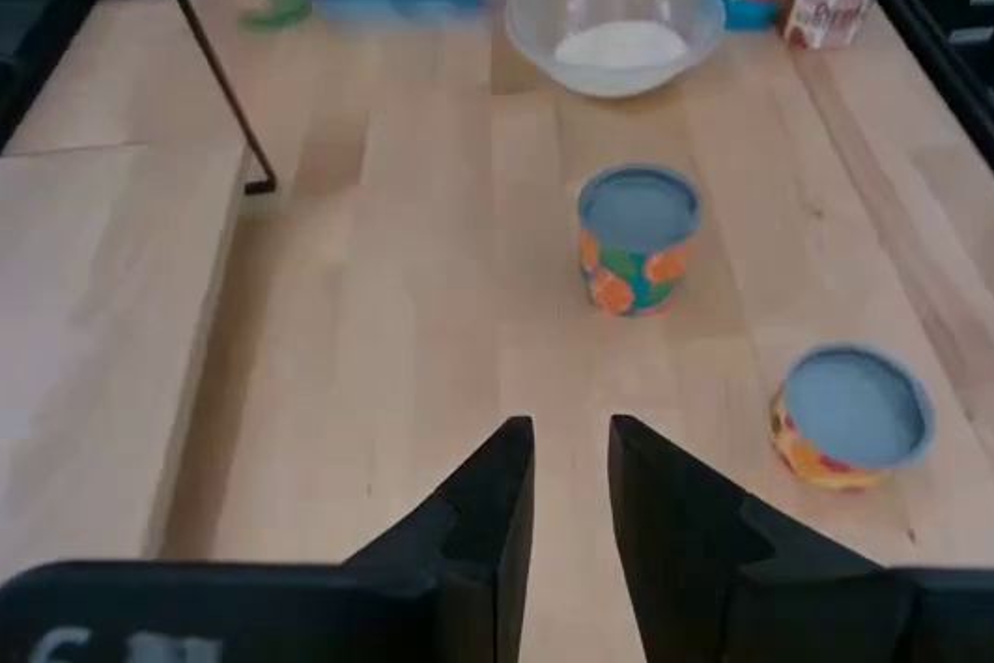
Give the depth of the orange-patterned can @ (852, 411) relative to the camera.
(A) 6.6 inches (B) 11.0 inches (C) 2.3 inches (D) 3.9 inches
B
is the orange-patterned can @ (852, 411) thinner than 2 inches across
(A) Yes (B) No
B
